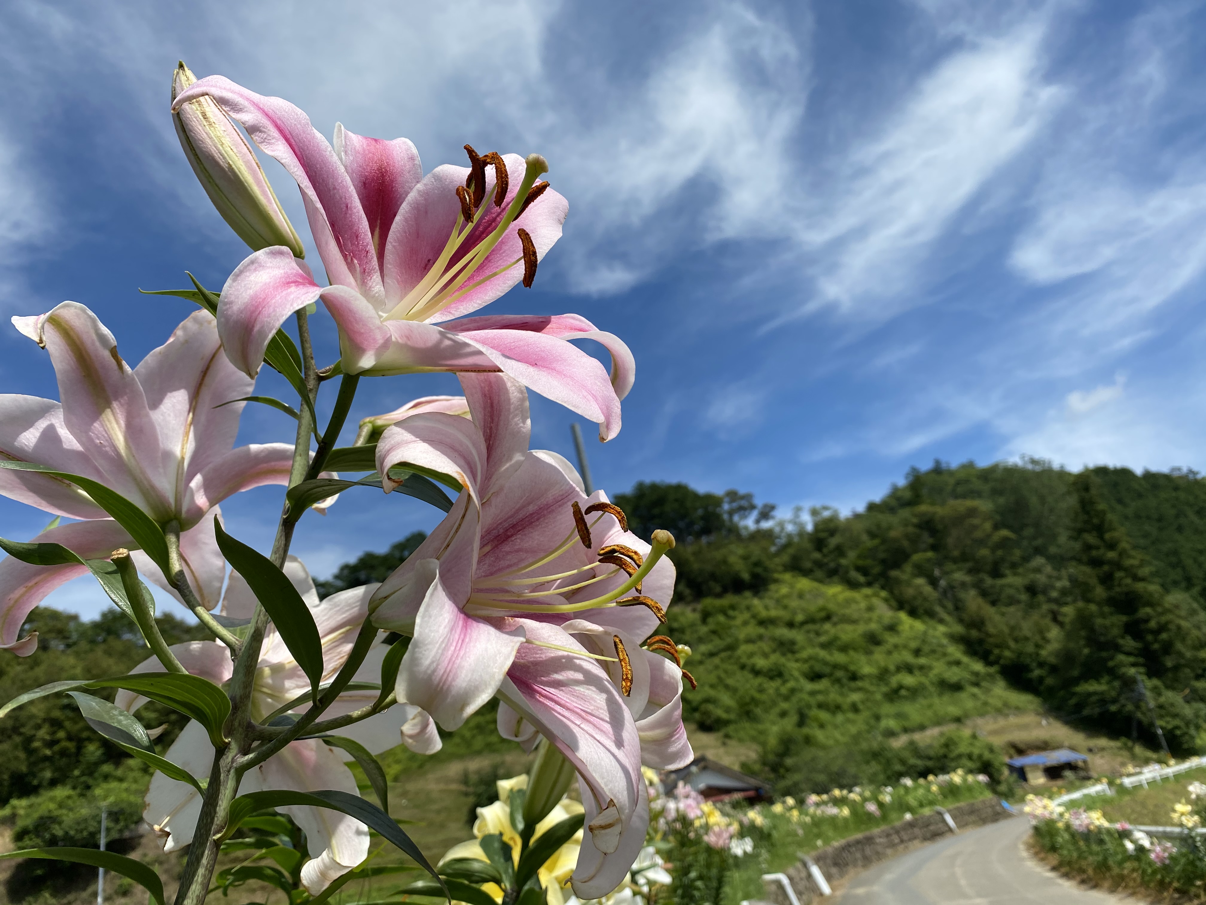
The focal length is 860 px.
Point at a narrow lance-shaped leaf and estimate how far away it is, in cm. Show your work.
Pixel: (333, 804)
Edge pixels: (239, 797), (439, 876)
Apparent size = √((439 - 239)² + (876 - 797)²) = 215 px
Real size ≈ 8.7 cm
Distance = focal length · real size / apparent size = 860 · 8.7 / 215 = 34.8 cm
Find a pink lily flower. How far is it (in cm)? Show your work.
Pixel: (411, 261)
Edge pixels: (173, 109), (632, 377)
Apparent size = √((632 - 173)² + (377 - 109)²) = 532 px
Real size ≈ 21.8 cm
Distance = focal length · real size / apparent size = 860 · 21.8 / 532 = 35.2 cm
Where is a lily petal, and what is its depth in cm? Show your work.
Pixel: (589, 747)
Edge pixels: (543, 624), (625, 875)
Apparent size = √((625 - 543)² + (875 - 624)²) = 264 px
Real size ≈ 10.5 cm
Distance = focal length · real size / apparent size = 860 · 10.5 / 264 = 34.2 cm
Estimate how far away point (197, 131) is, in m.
0.35
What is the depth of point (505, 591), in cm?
35.1
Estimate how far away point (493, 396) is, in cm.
34.2
